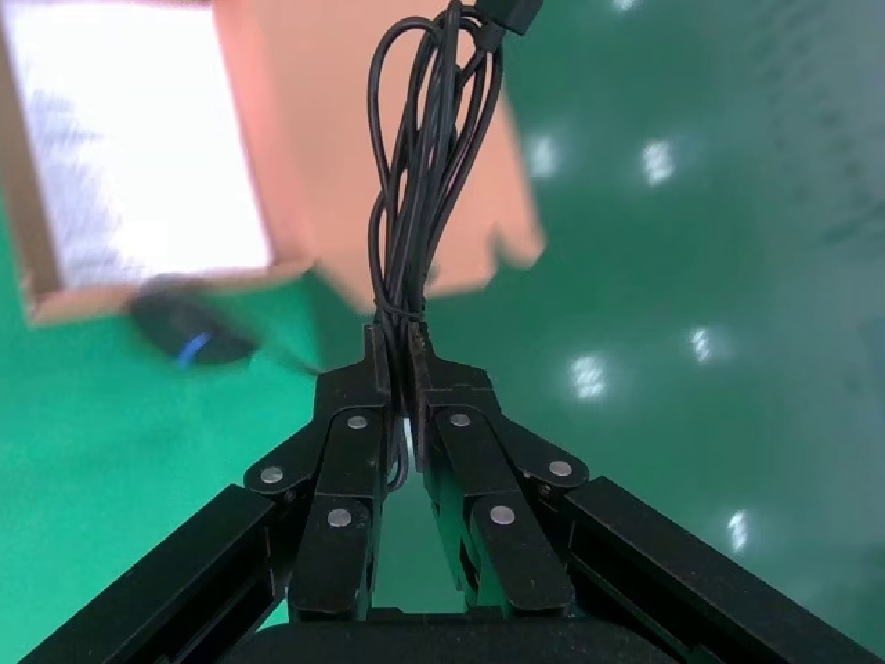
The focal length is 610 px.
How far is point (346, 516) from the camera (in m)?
0.090
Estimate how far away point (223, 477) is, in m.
0.397
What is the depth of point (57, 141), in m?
0.362
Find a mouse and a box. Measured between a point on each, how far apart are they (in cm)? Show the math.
Mouse: at (184, 328), depth ≈ 39.3 cm
Box: at (32, 237), depth ≈ 35.0 cm
Difference across the image ≈ 9.3 cm
Depth difference = 39.3 − 35.0 = 4.3 cm
Distance = √(difference across the image² + depth difference²) = √(9.3² + 4.3²) = 10.2 cm
